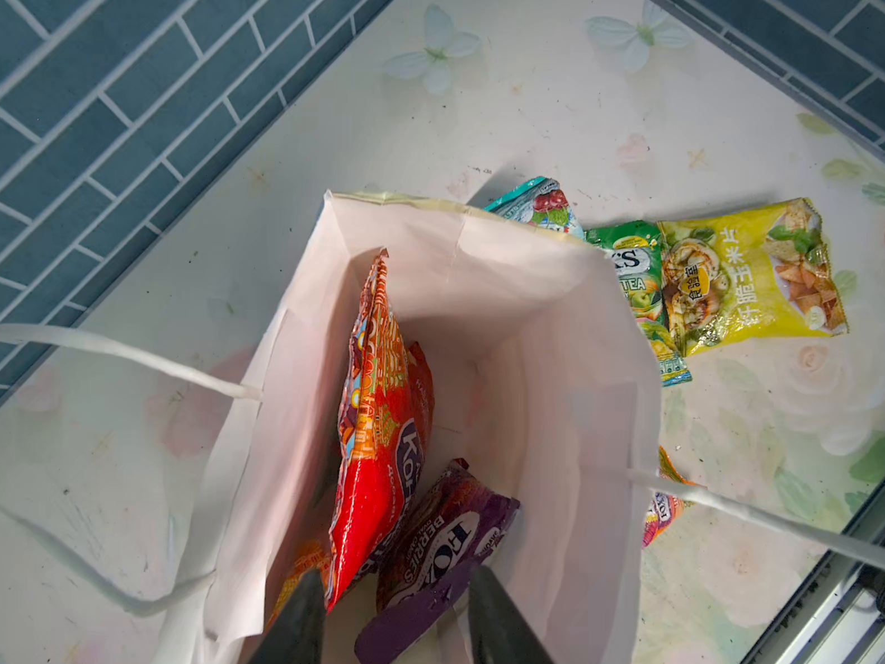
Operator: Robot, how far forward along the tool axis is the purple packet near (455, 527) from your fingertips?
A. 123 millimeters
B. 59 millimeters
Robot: A
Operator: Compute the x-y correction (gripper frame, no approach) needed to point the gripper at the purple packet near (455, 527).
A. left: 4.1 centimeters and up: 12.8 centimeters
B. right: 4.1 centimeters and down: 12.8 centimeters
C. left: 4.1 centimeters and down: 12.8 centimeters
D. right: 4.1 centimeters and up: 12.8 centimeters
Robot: B
